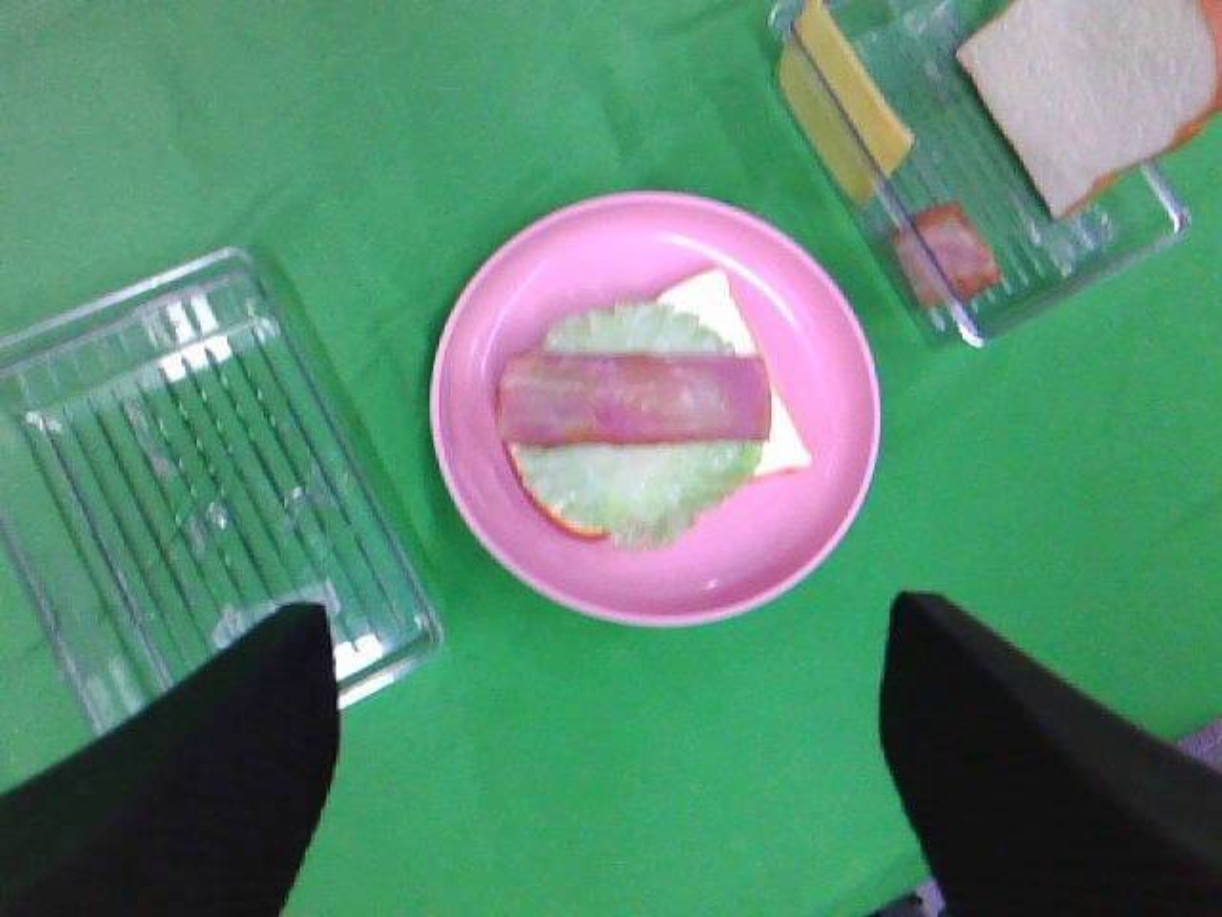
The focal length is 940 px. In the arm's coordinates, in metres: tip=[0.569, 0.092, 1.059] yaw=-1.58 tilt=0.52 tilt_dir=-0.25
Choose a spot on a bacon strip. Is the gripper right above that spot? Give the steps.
Bacon strip: at (562, 400)
Spot straight below the gripper: (496, 580)
Gap right in the picture ≈ 0.025 m
Gap up in the picture ≈ 0.081 m
Picture right, in the arm's axes = (cos(yaw), sin(yaw)) = (cos(-1.58), sin(-1.58)) = (-0.009, -1.000)
Picture up, in the arm's axes = (-sin(yaw), cos(yaw)) = (1.000, -0.009)
Move = gap right × picture right + gap up × picture up = 0.025 × (-0.009, -1.000) + 0.081 × (1.000, -0.009) = (0.081, -0.026) m
Target = tip + move = (0.569, 0.092) + (0.081, -0.026) = (0.650, 0.066) m
Distance to move = √(0.081² + (-0.026)²) = 0.085 m
Lined up (within 0.02 m)? 0.085 ≥ 0.02, so no
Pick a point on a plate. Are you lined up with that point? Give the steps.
Plate: at (608, 249)
Spot straight below the gripper: (496, 580)
Gap right in the picture ≈ 0.049 m
Gap up in the picture ≈ 0.160 m
Picture right, in the arm's axes = (cos(yaw), sin(yaw)) = (cos(-1.58), sin(-1.58)) = (-0.009, -1.000)
Picture up, in the arm's axes = (-sin(yaw), cos(yaw)) = (1.000, -0.009)
Move = gap right × picture right + gap up × picture up = 0.049 × (-0.009, -1.000) + 0.160 × (1.000, -0.009) = (0.160, -0.050) m
Target = tip + move = (0.569, 0.092) + (0.160, -0.050) = (0.729, 0.042) m
Distance to move = √(0.160² + (-0.050)²) = 0.168 m
Lined up (within 0.02 m)? 0.168 ≥ 0.02, so no
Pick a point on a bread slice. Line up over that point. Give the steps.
Bread slice: at (1093, 85)
Spot straight below the gripper: (496, 580)
Gap right in the picture ≈ 0.271 m
Gap up in the picture ≈ 0.236 m
Picture right, in the arm's axes = (cos(yaw), sin(yaw)) = (cos(-1.58), sin(-1.58)) = (-0.009, -1.000)
Picture up, in the arm's axes = (-sin(yaw), cos(yaw)) = (1.000, -0.009)
Move = gap right × picture right + gap up × picture up = 0.271 × (-0.009, -1.000) + 0.236 × (1.000, -0.009) = (0.234, -0.273) m
Target = tip + move = (0.569, 0.092) + (0.234, -0.273) = (0.803, -0.181) m
Distance to move = √(0.234² + (-0.273)²) = 0.360 m
Lined up before the move (within 0.02 m)? 0.360 ≥ 0.02, so no
